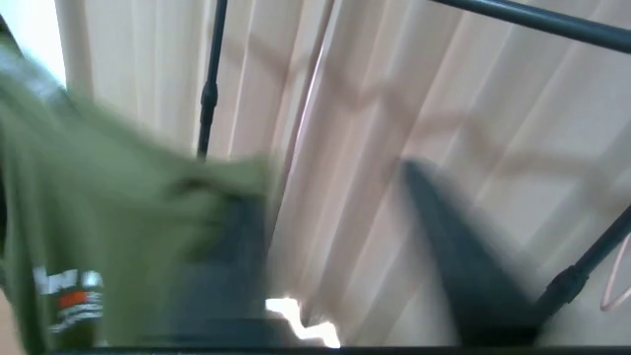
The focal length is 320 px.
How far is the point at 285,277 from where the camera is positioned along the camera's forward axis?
3.779 feet

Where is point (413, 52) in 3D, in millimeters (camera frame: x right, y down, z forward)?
(215, -269, 690)

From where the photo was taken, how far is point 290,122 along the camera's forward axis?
0.895 metres

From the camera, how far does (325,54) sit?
75.3cm

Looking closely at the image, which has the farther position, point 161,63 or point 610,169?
point 161,63

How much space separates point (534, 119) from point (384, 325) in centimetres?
74.1

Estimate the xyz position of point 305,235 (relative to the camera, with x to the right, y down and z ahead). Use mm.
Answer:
(-28, 188, 1037)

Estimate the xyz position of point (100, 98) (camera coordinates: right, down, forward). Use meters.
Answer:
(-0.889, -0.328, 1.316)

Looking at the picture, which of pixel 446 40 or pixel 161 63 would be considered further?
pixel 161 63

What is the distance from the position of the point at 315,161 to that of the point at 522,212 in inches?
20.30

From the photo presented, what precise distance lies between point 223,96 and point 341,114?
0.396 m

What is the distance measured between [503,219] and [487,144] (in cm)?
18.2

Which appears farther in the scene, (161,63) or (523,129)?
(161,63)

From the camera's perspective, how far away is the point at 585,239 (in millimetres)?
676

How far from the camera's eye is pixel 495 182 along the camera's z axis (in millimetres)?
724

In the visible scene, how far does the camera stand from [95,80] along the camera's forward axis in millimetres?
1290

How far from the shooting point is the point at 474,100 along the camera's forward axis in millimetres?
675

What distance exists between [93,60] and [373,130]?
1.172 meters

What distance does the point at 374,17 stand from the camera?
2.363 feet

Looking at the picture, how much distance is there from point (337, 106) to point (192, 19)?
0.522 meters

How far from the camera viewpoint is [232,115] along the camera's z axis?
1001 mm
